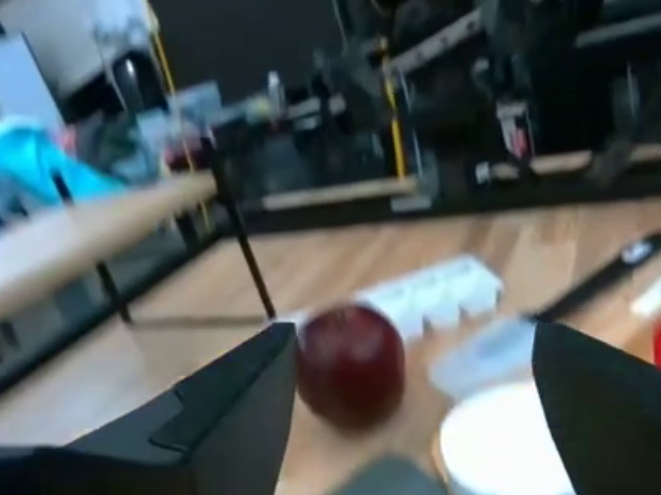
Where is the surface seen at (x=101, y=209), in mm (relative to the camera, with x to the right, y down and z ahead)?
(-192, -32, 461)

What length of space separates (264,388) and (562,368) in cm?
5.1

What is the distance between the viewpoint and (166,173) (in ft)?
5.40

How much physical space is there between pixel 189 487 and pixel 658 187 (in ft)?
1.88

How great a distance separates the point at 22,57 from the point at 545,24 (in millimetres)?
4368

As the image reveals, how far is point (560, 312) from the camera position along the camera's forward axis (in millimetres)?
375

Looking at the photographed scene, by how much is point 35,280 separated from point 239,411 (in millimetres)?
307

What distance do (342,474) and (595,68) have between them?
31.06 inches

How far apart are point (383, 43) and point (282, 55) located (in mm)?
3302

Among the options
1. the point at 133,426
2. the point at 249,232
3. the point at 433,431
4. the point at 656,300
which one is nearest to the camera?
the point at 133,426

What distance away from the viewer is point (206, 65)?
12.128 ft

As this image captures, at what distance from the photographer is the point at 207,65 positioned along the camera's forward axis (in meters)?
3.70

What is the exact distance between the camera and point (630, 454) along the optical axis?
71 mm

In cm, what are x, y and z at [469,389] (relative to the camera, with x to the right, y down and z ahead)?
(8.6, 8.8, 32.7)

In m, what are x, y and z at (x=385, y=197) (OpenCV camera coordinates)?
(0.074, -0.067, 0.721)

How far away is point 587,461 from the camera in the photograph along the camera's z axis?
0.270 feet

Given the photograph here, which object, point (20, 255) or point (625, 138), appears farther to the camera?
point (625, 138)

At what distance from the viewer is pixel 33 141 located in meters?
1.34

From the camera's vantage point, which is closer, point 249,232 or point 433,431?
point 433,431

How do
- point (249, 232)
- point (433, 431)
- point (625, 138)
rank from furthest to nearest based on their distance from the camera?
point (249, 232)
point (625, 138)
point (433, 431)

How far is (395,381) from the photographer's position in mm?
314

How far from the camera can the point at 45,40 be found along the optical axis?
13.572ft
